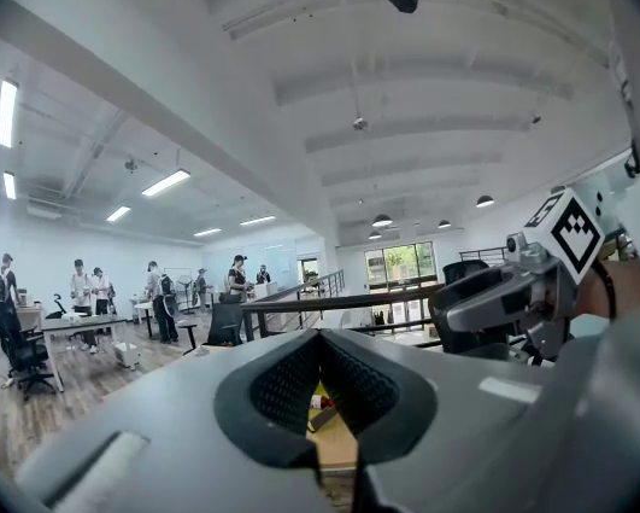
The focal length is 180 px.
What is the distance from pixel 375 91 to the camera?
7.555 ft

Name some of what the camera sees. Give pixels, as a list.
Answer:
- bottle (322,400)

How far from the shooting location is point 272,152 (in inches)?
82.20

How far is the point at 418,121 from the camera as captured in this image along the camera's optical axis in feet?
10.06

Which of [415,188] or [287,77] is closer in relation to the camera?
[287,77]

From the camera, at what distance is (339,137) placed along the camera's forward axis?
348.8 centimetres

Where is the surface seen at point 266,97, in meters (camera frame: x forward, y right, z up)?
(1.869, -0.720, 2.097)

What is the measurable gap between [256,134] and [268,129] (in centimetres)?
40.5

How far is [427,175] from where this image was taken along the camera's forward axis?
16.777ft

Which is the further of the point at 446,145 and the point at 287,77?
the point at 446,145

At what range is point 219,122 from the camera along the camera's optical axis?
1121 millimetres

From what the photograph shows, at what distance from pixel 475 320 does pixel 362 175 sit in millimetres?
5454

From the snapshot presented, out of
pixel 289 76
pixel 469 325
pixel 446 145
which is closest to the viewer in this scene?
pixel 469 325

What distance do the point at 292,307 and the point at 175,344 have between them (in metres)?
3.54

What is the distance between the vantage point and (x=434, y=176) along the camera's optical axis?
16.985 feet

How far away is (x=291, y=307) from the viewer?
1356 mm

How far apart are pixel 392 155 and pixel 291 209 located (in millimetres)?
3392

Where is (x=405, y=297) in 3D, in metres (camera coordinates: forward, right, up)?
(1.191, 0.596, -0.293)
